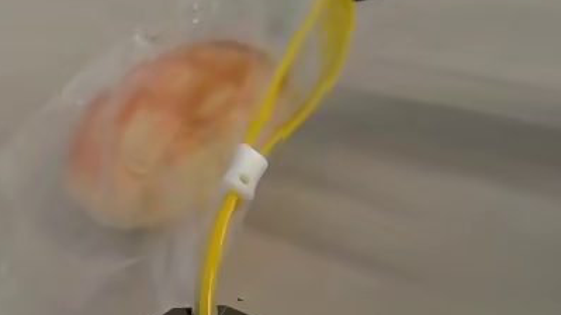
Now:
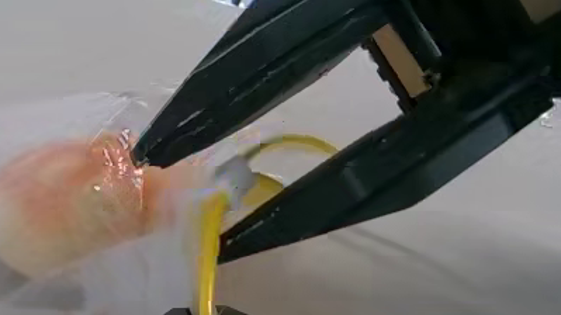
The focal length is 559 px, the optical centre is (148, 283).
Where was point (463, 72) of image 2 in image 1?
out of view
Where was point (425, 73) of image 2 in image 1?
out of view
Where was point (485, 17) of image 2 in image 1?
out of view
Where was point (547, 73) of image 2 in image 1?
out of view
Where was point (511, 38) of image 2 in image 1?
out of view
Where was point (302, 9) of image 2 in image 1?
out of view
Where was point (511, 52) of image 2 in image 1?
out of view
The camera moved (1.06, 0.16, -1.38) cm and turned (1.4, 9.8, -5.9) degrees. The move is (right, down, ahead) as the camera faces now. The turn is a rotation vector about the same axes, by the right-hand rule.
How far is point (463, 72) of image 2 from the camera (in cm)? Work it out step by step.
In image 1: out of view, so can't triangulate
Depth by eye ~ 12.2 cm
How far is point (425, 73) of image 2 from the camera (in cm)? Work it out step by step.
In image 1: out of view, so can't triangulate
Depth by eye ~ 12.6 cm
